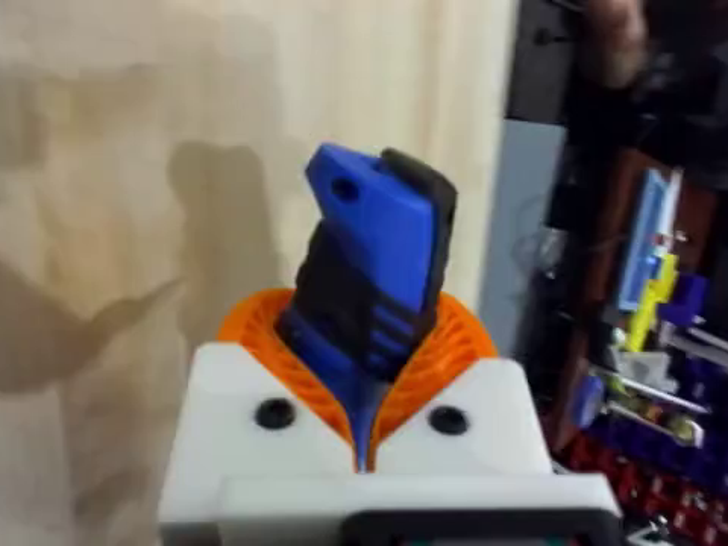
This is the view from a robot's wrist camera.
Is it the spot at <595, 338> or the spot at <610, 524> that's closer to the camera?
the spot at <610, 524>
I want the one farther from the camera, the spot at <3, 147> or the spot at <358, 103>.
the spot at <358, 103>
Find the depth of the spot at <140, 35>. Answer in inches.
approx. 6.8 inches
